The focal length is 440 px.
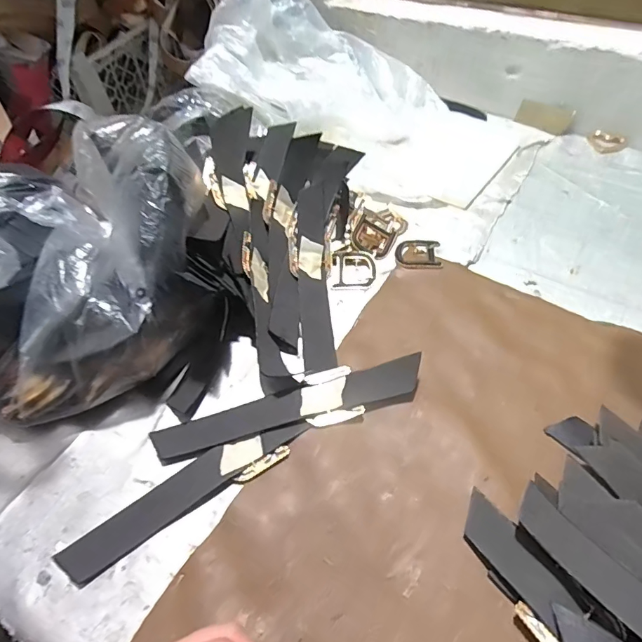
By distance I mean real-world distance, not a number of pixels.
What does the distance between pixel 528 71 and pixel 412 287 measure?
0.40 m

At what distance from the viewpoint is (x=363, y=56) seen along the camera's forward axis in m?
0.61

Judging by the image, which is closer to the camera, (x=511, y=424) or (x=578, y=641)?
(x=578, y=641)

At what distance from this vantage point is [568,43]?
56.7 centimetres

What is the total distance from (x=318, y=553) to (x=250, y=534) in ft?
0.16

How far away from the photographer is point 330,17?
696 mm

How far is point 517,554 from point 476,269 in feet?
0.91

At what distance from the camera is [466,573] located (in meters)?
0.29

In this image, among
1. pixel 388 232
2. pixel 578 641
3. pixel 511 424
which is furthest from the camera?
pixel 388 232

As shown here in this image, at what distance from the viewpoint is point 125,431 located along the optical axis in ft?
1.21

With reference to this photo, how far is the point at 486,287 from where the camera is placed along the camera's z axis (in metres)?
0.45

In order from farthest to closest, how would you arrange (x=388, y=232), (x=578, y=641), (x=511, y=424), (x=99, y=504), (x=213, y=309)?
(x=388, y=232)
(x=213, y=309)
(x=511, y=424)
(x=99, y=504)
(x=578, y=641)

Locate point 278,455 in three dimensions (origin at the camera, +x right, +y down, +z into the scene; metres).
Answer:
(-0.033, 0.106, 0.345)

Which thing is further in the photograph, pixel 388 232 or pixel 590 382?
pixel 388 232

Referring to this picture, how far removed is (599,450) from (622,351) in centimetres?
12.4

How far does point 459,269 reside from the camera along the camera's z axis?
1.536ft

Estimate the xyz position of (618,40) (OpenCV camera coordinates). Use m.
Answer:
(0.375, -0.354, 0.556)

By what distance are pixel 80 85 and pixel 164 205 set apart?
1.181 ft

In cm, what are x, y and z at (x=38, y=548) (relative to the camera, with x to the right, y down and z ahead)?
(-20.4, 16.5, 31.6)

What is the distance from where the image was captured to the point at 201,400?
0.38 meters

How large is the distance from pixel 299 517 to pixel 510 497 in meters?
0.15

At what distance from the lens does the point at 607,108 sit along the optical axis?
0.59 m

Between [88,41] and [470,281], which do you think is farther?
[88,41]
